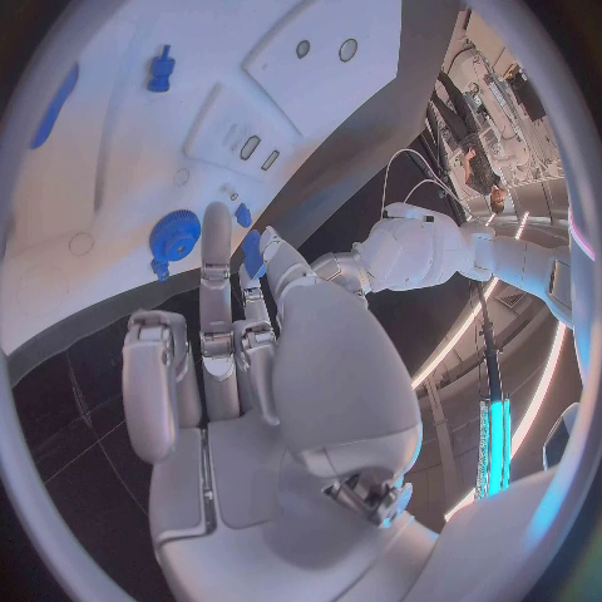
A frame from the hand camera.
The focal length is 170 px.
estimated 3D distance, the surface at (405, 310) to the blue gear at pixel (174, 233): 117.9 centimeters
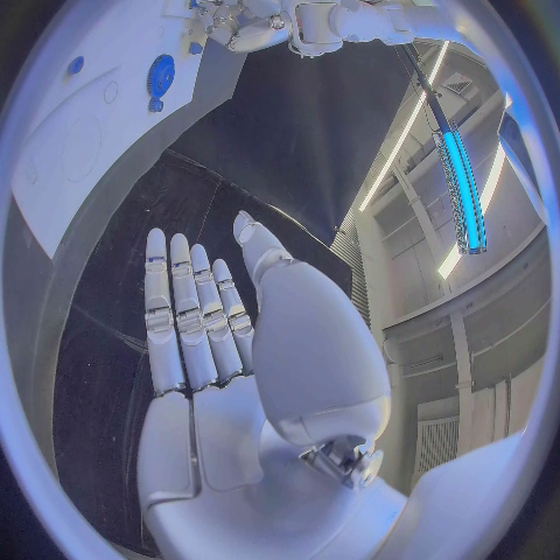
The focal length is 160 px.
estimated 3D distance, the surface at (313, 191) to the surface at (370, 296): 108.7 centimeters
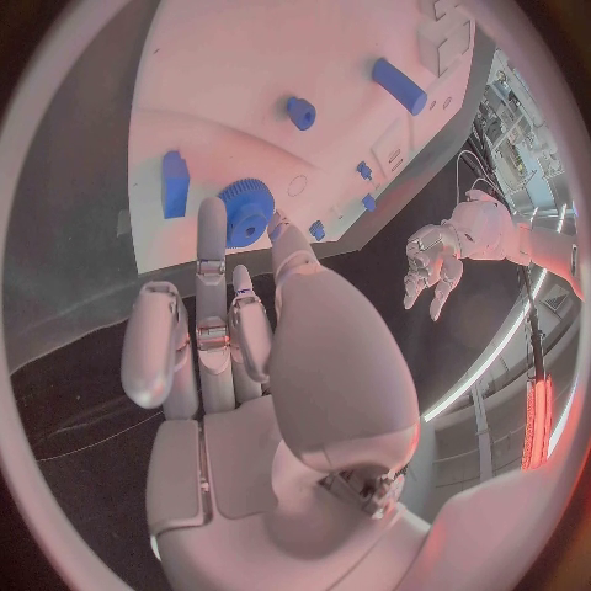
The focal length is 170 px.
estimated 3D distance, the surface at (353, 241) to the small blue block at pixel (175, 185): 52.6 centimeters
